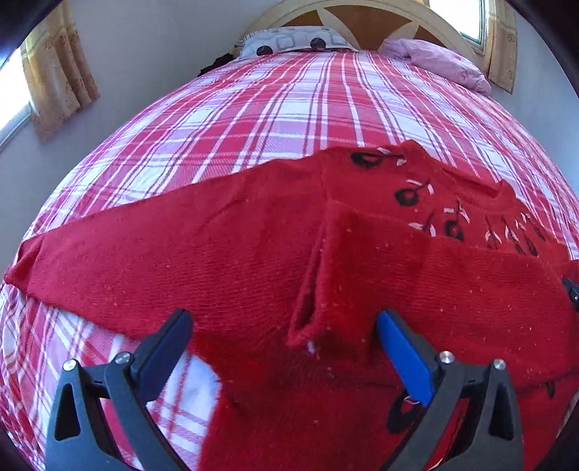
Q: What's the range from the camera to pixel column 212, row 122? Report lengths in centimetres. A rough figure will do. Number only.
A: 28
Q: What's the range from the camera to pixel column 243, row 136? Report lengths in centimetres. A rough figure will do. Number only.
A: 24
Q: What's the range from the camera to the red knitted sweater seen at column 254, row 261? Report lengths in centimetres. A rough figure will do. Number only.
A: 14
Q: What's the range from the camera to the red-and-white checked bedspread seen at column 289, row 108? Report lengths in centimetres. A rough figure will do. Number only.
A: 27
